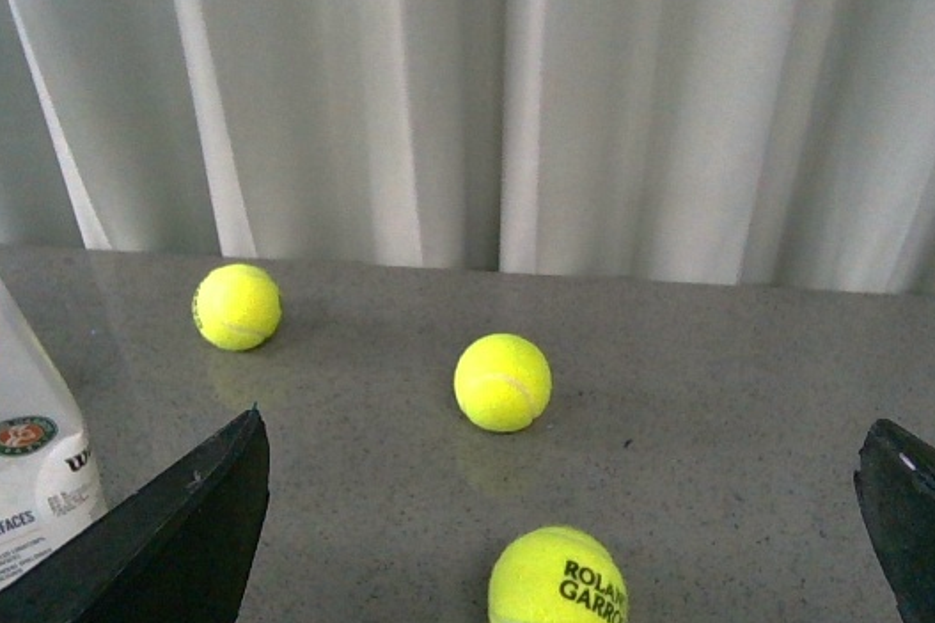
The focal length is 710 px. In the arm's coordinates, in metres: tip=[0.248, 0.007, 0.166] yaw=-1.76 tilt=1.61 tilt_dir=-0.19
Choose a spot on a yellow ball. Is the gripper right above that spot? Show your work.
Yellow ball: at (557, 591)
Where the gripper would land: below the image
Gap right in the image ≈ 0.018 m
Gap up in the image ≈ 0.141 m
Image right, in the arm's axes = (cos(yaw), sin(yaw)) = (cos(-1.76), sin(-1.76)) = (-0.188, -0.982)
Image up, in the arm's axes = (-sin(yaw), cos(yaw)) = (0.982, -0.188)
Move = gap right × image right + gap up × image up = 0.018 × (-0.188, -0.982) + 0.141 × (0.982, -0.188) = (0.135, -0.044) m
New position = tip + move = (0.248, 0.007) + (0.135, -0.044) = (0.383, -0.037) m
Distance to move = √(0.135² + (-0.044)²) = 0.142 m
Lined up (within 0.02 m)? 0.142 ≥ 0.02, so no
